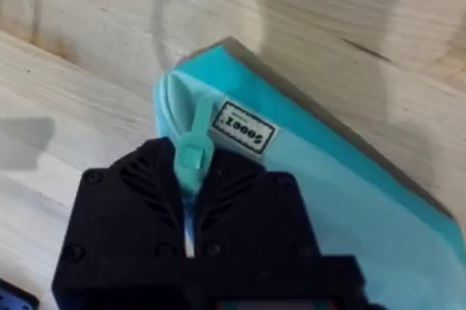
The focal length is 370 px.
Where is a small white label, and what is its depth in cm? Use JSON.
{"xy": [238, 124], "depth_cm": 20.1}
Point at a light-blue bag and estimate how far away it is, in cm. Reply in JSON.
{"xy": [376, 223], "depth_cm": 20.3}
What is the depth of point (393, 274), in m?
0.202
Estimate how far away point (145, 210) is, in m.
0.150
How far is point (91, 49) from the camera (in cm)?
26.4
